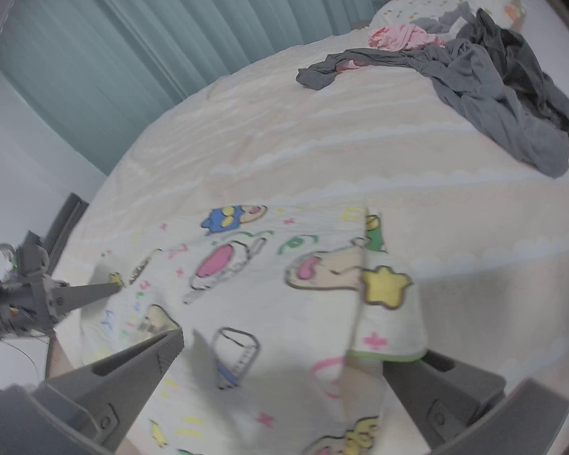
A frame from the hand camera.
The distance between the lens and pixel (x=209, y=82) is 45 inches.
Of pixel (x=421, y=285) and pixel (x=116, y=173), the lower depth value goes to pixel (x=421, y=285).
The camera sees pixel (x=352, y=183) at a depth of 6 inches.
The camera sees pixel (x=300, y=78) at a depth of 13 inches.
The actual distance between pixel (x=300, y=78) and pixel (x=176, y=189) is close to 13 inches.
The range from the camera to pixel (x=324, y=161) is 8 inches.
